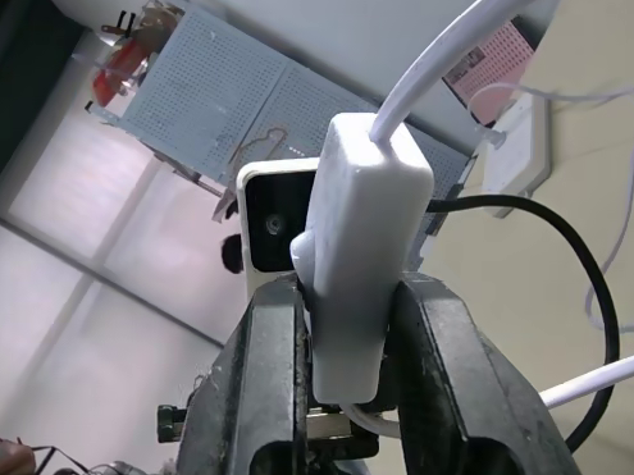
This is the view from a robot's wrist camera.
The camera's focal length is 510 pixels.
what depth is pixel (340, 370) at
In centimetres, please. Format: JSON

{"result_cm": 10.4}

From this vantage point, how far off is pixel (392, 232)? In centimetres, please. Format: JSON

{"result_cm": 8.5}

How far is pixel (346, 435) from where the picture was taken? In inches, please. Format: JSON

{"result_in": 6.6}

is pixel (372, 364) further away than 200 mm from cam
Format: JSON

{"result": false}

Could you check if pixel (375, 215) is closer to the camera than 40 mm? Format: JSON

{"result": false}

